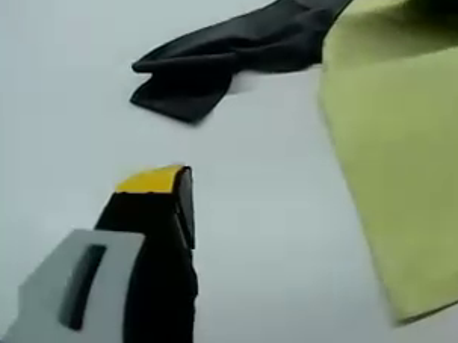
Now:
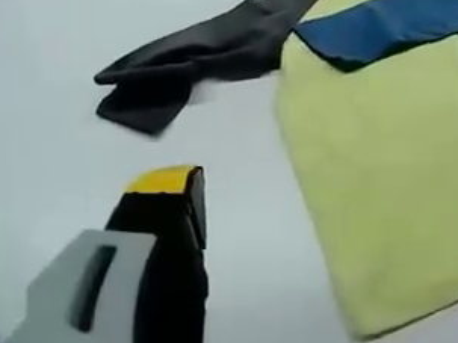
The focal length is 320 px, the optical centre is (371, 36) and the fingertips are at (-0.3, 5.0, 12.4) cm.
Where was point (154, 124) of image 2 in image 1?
[192, 113]
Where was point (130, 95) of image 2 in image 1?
[167, 84]
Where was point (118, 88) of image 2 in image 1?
[154, 77]
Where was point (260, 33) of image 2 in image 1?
[300, 28]
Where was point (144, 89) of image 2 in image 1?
[181, 79]
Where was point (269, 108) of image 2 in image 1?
[312, 100]
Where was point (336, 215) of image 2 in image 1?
[377, 202]
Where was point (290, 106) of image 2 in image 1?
[332, 99]
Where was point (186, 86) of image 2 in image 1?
[226, 77]
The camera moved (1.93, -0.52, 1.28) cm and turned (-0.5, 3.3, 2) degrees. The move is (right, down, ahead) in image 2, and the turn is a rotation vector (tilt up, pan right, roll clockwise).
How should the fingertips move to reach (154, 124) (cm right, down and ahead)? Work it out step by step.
Match in image 1: (192, 113)
Lens distortion: too large to triangulate
Depth ≈ 21.6 cm
Right of the camera ≈ -18.2 cm
Down from the camera ≈ 7.4 cm
Offset = (right, down, depth) − fingertips = (-18.2, 7.4, 21.6) − (-0.3, 5.0, 12.4) = (-17.9, 2.4, 9.2) cm
Between the fingers? no
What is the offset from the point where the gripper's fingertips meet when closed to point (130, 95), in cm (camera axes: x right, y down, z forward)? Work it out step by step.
Match in image 1: (167, 84)
Lens distortion: too large to triangulate
Depth ≈ 23.0 cm
Right of the camera ≈ -22.2 cm
Down from the camera ≈ 5.5 cm
Offset = (right, down, depth) − fingertips = (-22.2, 5.5, 23.0) − (-0.3, 5.0, 12.4) = (-21.9, 0.5, 10.6) cm
Between the fingers? no
